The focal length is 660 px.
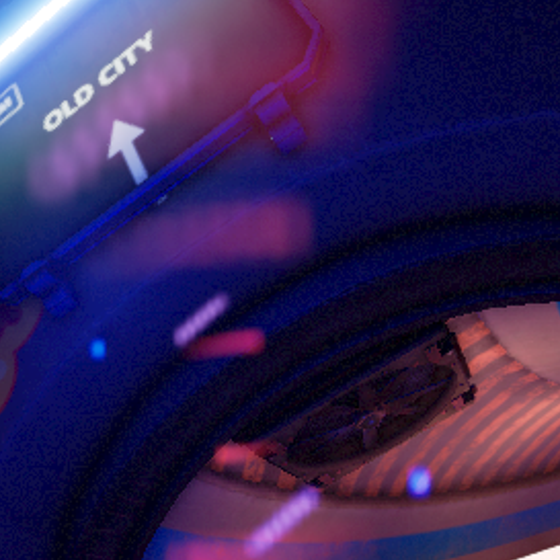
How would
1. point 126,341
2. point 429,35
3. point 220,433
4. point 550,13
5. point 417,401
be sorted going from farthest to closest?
point 417,401 > point 220,433 > point 126,341 > point 429,35 > point 550,13

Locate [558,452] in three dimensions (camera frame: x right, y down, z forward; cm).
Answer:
(1380, 870, 3250)

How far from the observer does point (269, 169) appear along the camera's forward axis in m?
11.8

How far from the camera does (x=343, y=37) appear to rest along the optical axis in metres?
12.5

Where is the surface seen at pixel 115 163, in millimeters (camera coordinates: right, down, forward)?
(-3040, -2041, 12491)

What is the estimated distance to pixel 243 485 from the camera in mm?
18295

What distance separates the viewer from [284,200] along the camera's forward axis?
461 inches

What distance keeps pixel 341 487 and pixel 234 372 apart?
37.0 ft

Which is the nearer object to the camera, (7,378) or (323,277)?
(7,378)

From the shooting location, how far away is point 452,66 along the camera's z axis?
36.8 ft

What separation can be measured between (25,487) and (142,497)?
325 centimetres

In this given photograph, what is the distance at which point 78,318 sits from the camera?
12005 millimetres

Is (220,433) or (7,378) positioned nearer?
(7,378)

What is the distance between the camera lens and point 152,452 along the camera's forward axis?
14.1m

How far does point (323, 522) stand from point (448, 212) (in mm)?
13745

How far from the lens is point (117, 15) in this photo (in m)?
14.5

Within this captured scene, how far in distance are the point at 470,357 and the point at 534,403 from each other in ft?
24.9

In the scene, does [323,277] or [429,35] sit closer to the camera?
[429,35]

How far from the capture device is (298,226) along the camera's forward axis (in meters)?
12.4

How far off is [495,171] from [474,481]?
21906 millimetres

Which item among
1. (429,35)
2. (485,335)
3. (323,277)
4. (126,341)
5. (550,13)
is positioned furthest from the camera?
(485,335)

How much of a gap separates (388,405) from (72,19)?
38.9ft

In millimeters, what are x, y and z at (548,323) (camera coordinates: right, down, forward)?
(6430, 1167, 16365)
